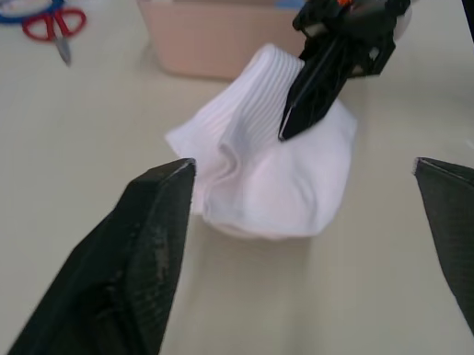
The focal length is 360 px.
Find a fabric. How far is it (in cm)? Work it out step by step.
Position in the image: (265, 187)
Edges: (213, 99), (327, 224)
Span in pixels = √((327 − 213)² + (224 − 99)²) = 169 px
Physical span ≈ 9.4 cm
Depth = focal length × physical span ÷ span in pixels = 360 × 9.4 ÷ 169 = 20.0 cm
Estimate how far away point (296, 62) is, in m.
0.21
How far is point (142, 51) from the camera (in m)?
0.48
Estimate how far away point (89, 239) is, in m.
0.06
